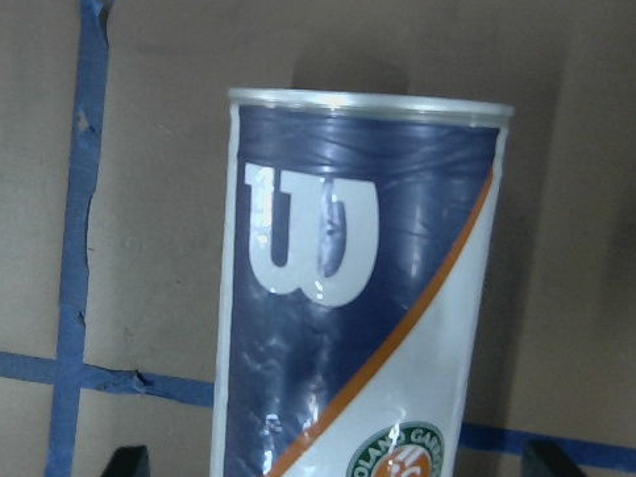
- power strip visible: N
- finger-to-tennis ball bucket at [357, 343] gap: 36 mm
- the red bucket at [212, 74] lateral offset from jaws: No red bucket in this image
